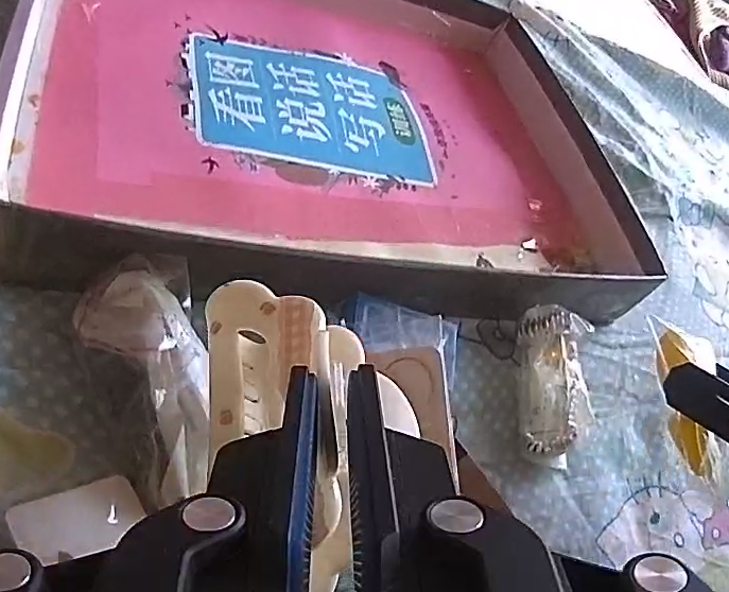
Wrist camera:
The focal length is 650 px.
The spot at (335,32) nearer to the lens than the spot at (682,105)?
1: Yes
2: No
1
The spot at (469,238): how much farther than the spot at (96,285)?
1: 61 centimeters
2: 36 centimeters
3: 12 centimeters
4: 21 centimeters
3
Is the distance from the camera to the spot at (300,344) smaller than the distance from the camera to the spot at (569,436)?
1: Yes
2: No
1
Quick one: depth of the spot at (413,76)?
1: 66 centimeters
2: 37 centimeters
2
